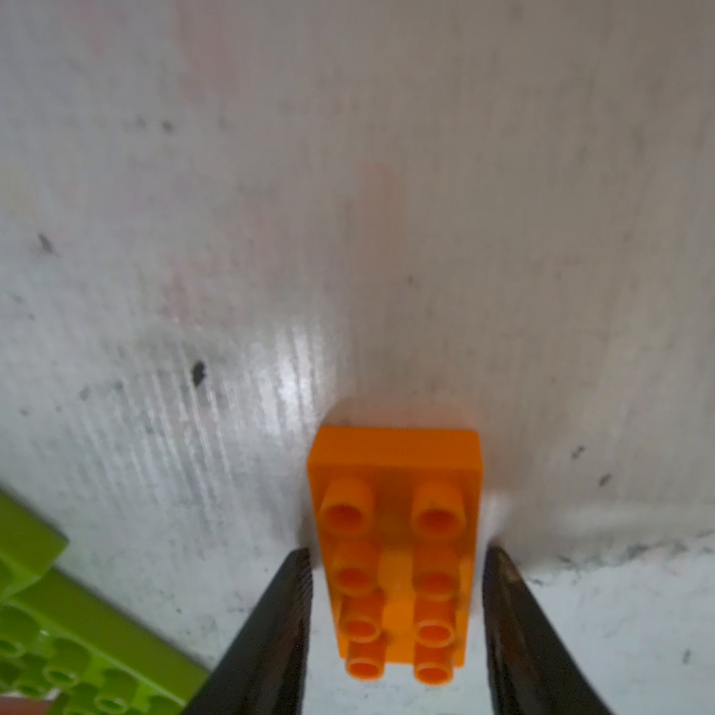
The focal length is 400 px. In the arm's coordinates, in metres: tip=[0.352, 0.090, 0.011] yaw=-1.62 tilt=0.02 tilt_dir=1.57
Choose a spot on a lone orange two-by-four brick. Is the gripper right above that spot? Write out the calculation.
Lone orange two-by-four brick: pixel (395, 455)
Where the gripper would land: (401, 578)
Error right in the image ≈ -0.001 m
Error up in the image ≈ 0.039 m
Image right, in the arm's axes = (cos(yaw), sin(yaw)) = (cos(-1.62), sin(-1.62)) = (-0.049, -0.999)
Image up, in the arm's axes = (-sin(yaw), cos(yaw)) = (0.999, -0.049)
Move = error right × image right + error up × image up = -0.001 × (-0.049, -0.999) + 0.039 × (0.999, -0.049) = (0.039, -0.001) m
Goal = tip + move = (0.352, 0.090) + (0.039, -0.001) = (0.391, 0.089) m
Distance to move = √(0.039² + (-0.001)²) = 0.039 m
Lined up (within 0.02 m)? 0.039 ≥ 0.02, so no
